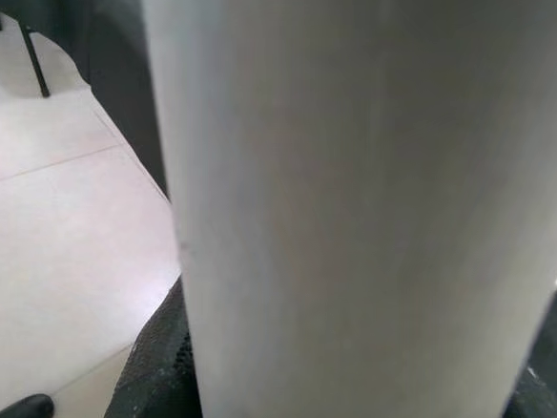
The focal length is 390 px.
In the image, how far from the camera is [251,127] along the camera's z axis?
4.6 centimetres

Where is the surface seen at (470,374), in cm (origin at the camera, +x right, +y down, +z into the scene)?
(3.0, 2.6, 6.0)

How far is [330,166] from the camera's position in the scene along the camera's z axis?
0.150ft

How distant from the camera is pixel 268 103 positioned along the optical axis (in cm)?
4.4

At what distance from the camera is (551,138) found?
0.154ft

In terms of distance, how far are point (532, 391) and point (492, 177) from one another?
0.144ft

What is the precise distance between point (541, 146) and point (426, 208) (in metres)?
0.016

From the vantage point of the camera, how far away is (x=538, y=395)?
6.7cm

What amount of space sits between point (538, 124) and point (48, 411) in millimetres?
861

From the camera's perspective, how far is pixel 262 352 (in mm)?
58

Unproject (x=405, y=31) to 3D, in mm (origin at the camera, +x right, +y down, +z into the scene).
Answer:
(13, -19, 41)

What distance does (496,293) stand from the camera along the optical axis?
0.179ft

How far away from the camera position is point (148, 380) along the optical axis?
5.9 cm

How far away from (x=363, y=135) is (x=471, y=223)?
0.061 ft

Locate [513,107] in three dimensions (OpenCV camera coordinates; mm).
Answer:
(27, -12, 45)

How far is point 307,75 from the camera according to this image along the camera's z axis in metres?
0.042

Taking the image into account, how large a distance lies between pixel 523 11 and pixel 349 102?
0.79 inches

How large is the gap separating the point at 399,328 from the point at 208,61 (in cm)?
4.3
